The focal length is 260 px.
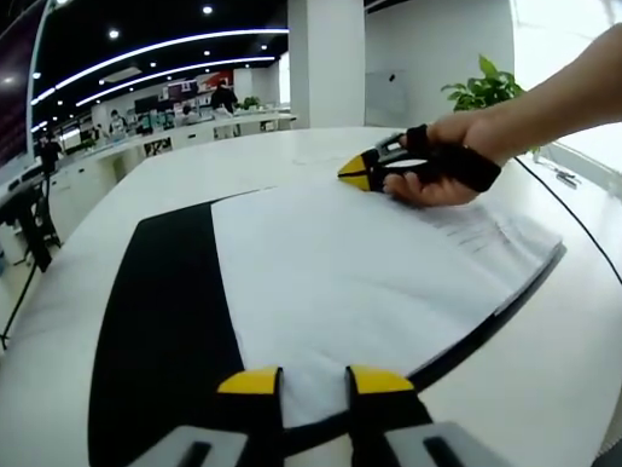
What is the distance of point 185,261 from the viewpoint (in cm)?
21.1

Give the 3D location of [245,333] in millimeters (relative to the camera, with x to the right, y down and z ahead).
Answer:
(-39, 59, 141)

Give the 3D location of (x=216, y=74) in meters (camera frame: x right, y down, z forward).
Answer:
(-2.484, -4.265, 5.468)

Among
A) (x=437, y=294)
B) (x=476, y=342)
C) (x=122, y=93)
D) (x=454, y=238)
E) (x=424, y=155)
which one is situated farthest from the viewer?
(x=122, y=93)

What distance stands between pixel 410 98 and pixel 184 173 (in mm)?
3158

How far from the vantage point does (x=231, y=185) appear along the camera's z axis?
389 millimetres

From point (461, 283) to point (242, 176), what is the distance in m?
0.388

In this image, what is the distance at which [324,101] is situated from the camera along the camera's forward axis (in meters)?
2.615

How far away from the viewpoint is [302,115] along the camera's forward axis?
2781 mm

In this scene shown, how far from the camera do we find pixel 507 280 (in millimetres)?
156

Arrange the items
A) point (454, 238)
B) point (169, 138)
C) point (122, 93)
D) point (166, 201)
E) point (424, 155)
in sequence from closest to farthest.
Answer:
1. point (454, 238)
2. point (424, 155)
3. point (166, 201)
4. point (169, 138)
5. point (122, 93)

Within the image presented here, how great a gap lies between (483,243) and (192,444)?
25.7 cm

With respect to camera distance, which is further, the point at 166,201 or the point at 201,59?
the point at 201,59

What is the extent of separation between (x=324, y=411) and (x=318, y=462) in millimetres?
26

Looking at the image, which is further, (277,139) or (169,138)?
(169,138)

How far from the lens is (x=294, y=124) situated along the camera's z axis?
3.010 m

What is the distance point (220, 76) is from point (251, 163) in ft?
22.463

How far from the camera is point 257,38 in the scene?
471.9 centimetres

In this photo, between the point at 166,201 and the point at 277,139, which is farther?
the point at 277,139

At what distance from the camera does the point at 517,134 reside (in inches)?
6.25

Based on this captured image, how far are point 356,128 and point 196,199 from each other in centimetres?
88.6

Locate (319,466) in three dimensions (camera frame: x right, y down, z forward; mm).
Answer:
(3, 99, 75)

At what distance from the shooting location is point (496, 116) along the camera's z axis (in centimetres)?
16.8
